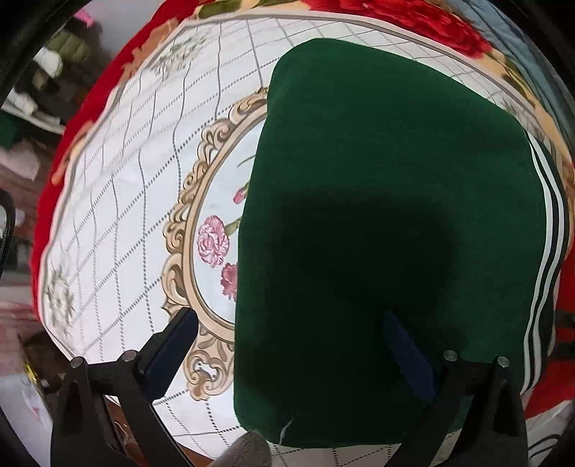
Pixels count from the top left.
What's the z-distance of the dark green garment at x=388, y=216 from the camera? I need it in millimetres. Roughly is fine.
106
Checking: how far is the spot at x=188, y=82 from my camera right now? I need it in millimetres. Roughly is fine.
230
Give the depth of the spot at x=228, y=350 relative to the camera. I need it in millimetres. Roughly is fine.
175
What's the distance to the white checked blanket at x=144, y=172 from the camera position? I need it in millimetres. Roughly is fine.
216
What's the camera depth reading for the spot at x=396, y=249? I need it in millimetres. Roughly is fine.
105
